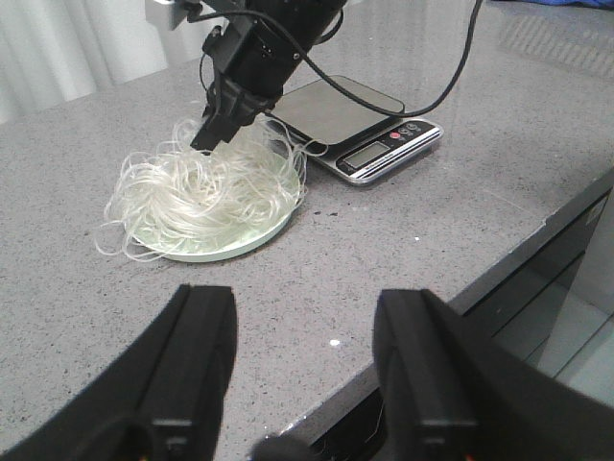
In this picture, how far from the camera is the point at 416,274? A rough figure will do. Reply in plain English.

Close to 16in.

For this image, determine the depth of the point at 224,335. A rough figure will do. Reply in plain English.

4in from the camera.

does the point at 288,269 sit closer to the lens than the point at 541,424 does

No

